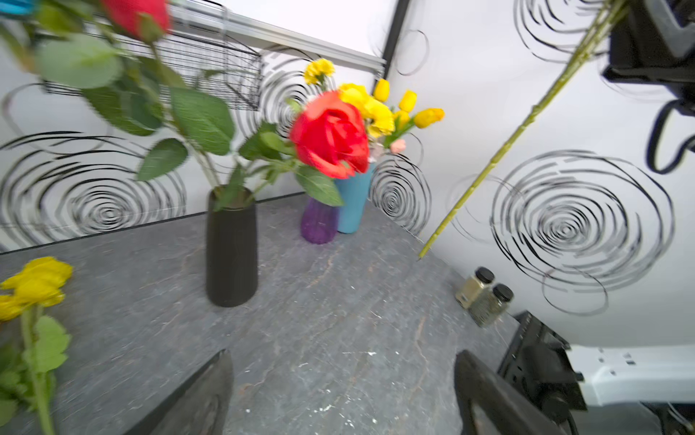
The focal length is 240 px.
From the camera's point of view, how much farther is point column 517, row 91 than point column 161, row 164? Answer: Depth difference is 342 mm.
Work out how far point column 156, row 104 is from the camera's viewpoint. Answer: That's 200 mm.
Estimate how far from the lens point column 227, row 206 is. Answer: It's about 365 mm away.
What's the length of the vector from point column 355, row 311 to point column 227, row 206? Answer: Somewhere around 339 mm.
From where this photo was taken, how far away is point column 355, row 311? Answer: Looks like 541 mm.
Where along the depth axis is point column 92, row 196, counting from the camera? Answer: Roughly 513 mm from the viewpoint.
Measure the straight-line distance from point column 156, row 104 to point column 92, row 196. Answer: I'd say 493 mm.
Depth reading at point column 279, row 392? Answer: Estimated at 387 mm.
